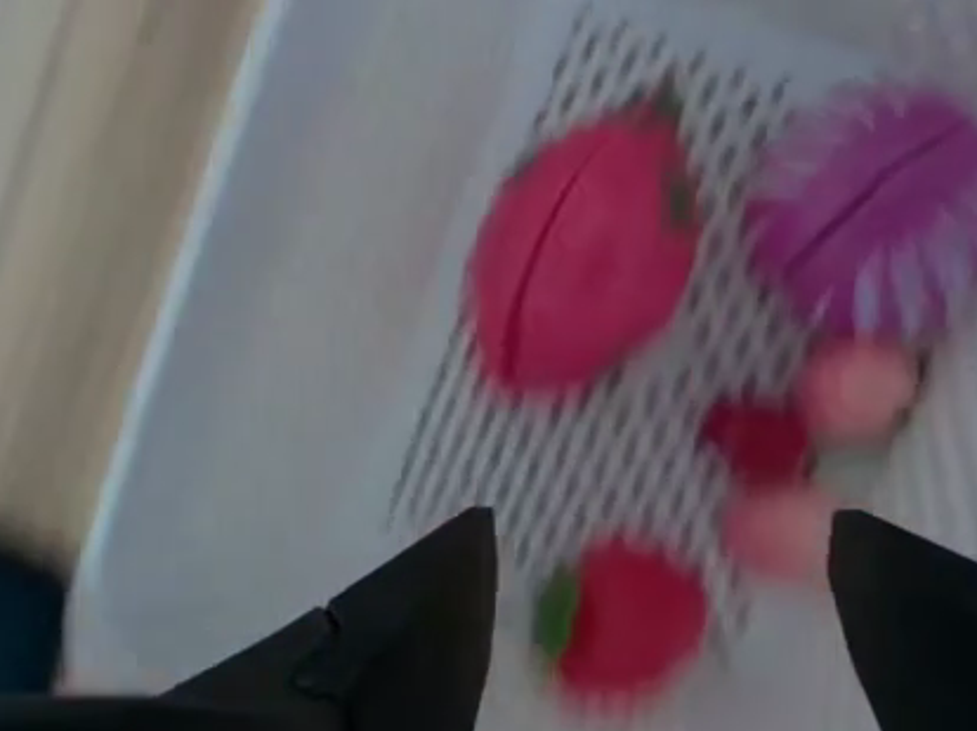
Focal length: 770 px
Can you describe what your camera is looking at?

I'm looking down into a pale tray or bin with a perforated bottom, with my dark gripper fingers at the lower edge. Inside are several colourful objects that look like toys, including large pinkish-red and purple ones with slits and some smaller red and pink ones. A light wood-like surface shows outside the bin on the left.

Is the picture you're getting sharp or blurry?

Blurry, and rather dim

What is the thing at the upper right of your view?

A purple spiky-looking object with a dark slit

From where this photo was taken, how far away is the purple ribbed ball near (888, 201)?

165 mm

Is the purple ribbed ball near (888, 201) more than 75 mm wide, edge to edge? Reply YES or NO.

NO

